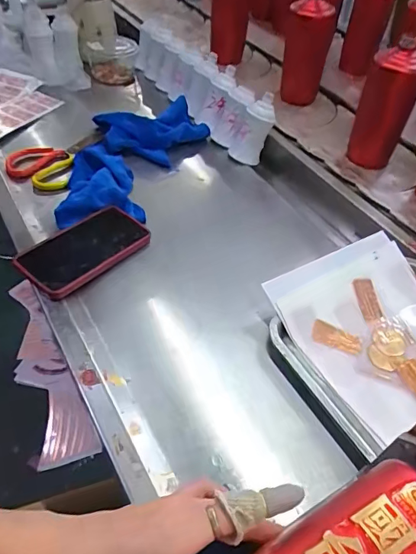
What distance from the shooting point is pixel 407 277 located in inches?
22.47

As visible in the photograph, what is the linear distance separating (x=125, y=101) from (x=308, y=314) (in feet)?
2.51

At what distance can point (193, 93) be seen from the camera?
0.94 meters

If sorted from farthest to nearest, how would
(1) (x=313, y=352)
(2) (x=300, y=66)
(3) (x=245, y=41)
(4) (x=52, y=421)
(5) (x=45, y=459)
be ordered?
(3) (x=245, y=41) > (2) (x=300, y=66) > (4) (x=52, y=421) > (5) (x=45, y=459) > (1) (x=313, y=352)

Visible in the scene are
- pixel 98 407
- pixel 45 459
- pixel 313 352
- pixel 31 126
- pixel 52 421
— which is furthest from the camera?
pixel 31 126

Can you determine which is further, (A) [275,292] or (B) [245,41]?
(B) [245,41]

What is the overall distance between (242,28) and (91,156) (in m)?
0.59

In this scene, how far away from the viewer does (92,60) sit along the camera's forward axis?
100.1 centimetres

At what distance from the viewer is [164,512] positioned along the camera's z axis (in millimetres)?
272

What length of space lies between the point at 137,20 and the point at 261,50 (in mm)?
354

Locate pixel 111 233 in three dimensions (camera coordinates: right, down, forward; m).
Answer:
(-0.128, -0.057, 0.574)

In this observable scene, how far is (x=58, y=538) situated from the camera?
0.26m

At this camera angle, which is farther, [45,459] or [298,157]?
[298,157]

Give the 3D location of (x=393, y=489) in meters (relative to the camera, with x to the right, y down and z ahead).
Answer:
(0.119, 0.136, 0.267)

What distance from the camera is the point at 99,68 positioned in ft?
3.34

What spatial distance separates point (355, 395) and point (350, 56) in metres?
0.93

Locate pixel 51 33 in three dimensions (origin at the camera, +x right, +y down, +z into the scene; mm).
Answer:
(-331, -516, 935)

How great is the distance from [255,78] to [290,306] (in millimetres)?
806

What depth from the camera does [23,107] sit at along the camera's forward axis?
33.53 inches

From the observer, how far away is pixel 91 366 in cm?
45.8

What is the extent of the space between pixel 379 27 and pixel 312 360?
92.4 centimetres

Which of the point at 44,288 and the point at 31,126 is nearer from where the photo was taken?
the point at 44,288

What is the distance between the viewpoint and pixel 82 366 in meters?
0.46
